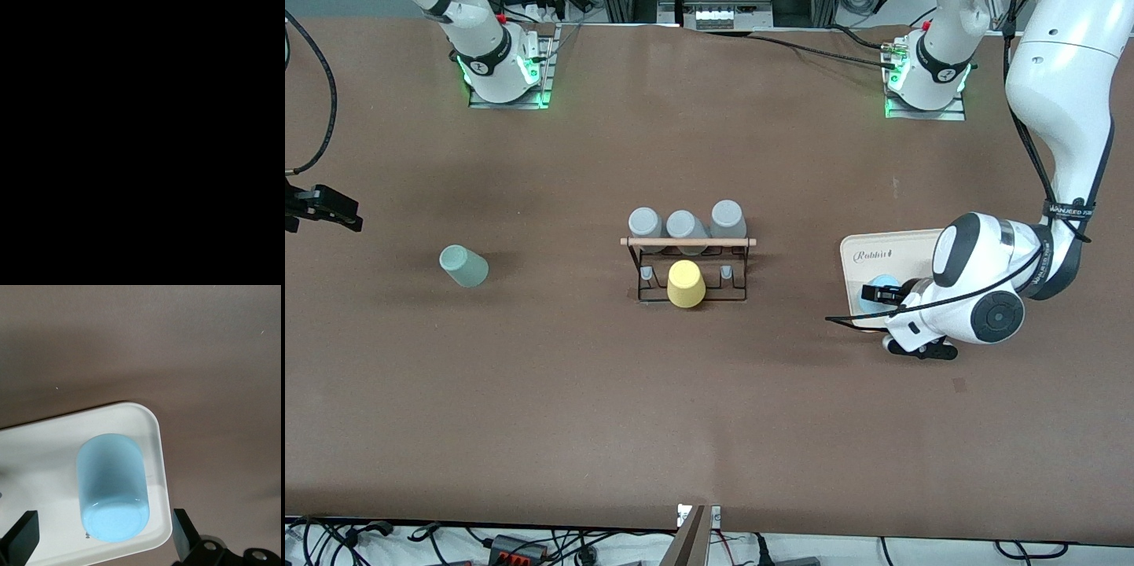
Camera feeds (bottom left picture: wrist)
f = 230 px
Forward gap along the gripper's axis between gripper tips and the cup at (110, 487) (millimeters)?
15 millimetres.
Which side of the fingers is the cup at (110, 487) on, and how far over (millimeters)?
2 millimetres right.
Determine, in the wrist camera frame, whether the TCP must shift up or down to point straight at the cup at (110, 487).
Up.
